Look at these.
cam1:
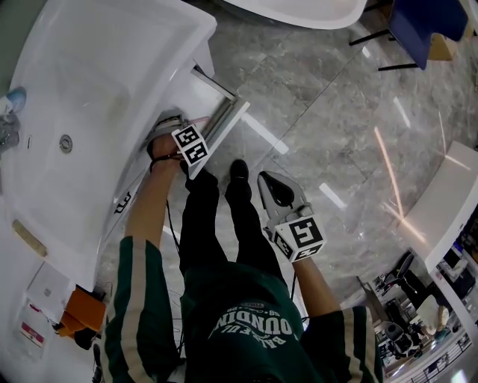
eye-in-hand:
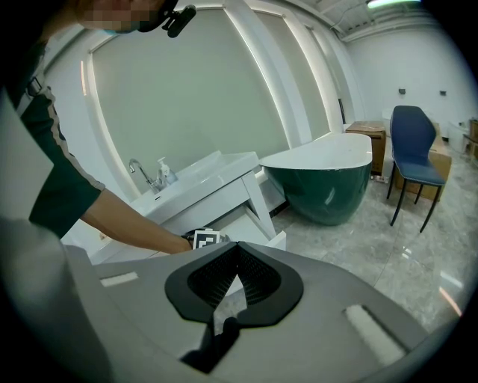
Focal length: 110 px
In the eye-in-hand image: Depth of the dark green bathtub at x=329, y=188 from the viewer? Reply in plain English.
I'd estimate 40.5 centimetres.
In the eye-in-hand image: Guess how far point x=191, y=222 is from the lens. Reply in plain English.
Estimated at 35.6 centimetres.
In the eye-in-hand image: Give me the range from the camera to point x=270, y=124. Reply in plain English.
Point x=270, y=124 sits about 105.6 centimetres away.
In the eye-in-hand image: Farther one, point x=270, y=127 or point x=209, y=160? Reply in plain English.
The farther one is point x=270, y=127.
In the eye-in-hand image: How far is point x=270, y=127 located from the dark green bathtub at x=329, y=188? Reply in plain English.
approx 91.2 centimetres
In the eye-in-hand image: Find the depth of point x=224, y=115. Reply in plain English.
About 87.4 centimetres.
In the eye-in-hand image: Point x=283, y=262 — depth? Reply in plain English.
It's roughly 6.6 centimetres from the lens.
